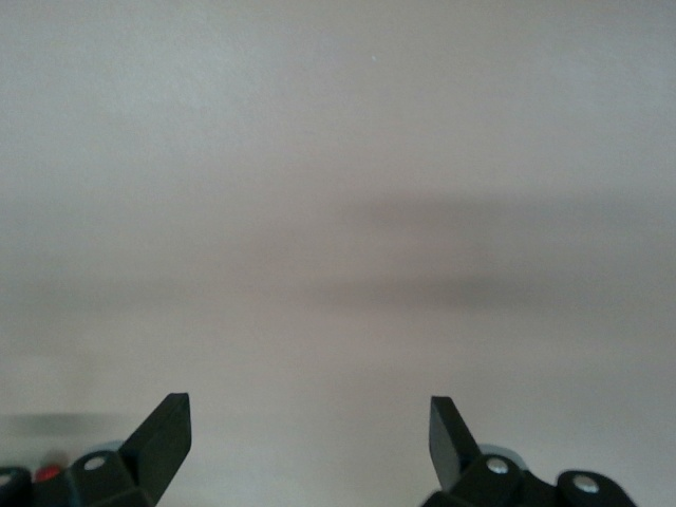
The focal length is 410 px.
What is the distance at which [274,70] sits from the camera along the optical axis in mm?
393

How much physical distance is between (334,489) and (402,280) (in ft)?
0.981

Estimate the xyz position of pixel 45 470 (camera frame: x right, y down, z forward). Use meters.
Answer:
(-0.386, 0.282, 0.531)

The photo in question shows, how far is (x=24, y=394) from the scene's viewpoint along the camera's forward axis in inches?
19.65

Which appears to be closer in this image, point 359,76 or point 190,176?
point 359,76

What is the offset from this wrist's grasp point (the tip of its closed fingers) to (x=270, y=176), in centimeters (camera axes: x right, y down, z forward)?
(-6.1, -14.0, 25.8)

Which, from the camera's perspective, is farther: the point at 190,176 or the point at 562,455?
the point at 562,455

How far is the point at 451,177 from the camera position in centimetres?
41.8

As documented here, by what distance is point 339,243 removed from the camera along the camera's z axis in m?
0.439

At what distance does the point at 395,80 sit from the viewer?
0.394 metres

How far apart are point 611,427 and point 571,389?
0.076m

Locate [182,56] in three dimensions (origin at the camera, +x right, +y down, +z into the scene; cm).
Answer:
(-15.3, -19.1, 39.1)

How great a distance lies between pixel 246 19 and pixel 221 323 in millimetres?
316

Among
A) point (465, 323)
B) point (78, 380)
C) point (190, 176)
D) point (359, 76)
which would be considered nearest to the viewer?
point (359, 76)

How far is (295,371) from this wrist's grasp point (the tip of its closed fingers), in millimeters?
331

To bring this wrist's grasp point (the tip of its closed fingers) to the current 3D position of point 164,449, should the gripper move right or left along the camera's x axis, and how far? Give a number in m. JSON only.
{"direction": "left", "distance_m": 0.044}

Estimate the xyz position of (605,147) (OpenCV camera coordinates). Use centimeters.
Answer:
(26.6, -10.8, 40.7)

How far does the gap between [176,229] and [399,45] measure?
29.3 cm

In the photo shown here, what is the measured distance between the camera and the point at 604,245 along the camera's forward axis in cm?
43.4

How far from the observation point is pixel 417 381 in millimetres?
483

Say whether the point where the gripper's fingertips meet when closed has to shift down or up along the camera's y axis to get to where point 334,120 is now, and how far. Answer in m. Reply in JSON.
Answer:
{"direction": "up", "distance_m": 0.193}

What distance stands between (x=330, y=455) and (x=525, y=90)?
472mm

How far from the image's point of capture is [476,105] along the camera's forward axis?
399 mm

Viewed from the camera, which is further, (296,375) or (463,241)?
(296,375)

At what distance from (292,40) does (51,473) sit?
2.003 feet

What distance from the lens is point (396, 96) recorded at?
0.398 m

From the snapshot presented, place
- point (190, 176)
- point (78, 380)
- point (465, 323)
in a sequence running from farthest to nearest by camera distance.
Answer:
point (78, 380) > point (465, 323) > point (190, 176)
